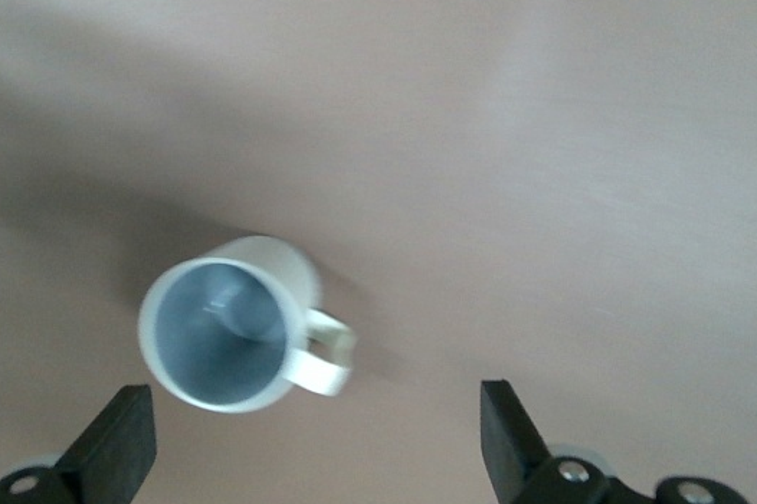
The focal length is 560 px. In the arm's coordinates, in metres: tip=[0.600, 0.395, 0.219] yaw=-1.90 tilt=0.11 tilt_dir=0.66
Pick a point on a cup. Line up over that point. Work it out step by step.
Cup: pixel (241, 323)
Spot straight below the gripper: (365, 259)
Offset right in the picture ~ -0.080 m
Offset up in the picture ~ -0.038 m
Picture right, in the arm's axes = (cos(yaw), sin(yaw)) = (cos(-1.90), sin(-1.90)) = (-0.323, -0.946)
Picture up, in the arm's axes = (-sin(yaw), cos(yaw)) = (0.946, -0.323)
Move = offset right * picture right + offset up * picture up = -0.080 * (-0.323, -0.946) + (-0.038) * (0.946, -0.323) = (-0.010, 0.088) m
Target = tip + move = (0.600, 0.395) + (-0.010, 0.088) = (0.590, 0.483) m
Length of the move = sqrt((-0.010)**2 + 0.088**2) = 0.089 m
Lined up before moving (within 0.02 m)? 0.089 >= 0.02, so no
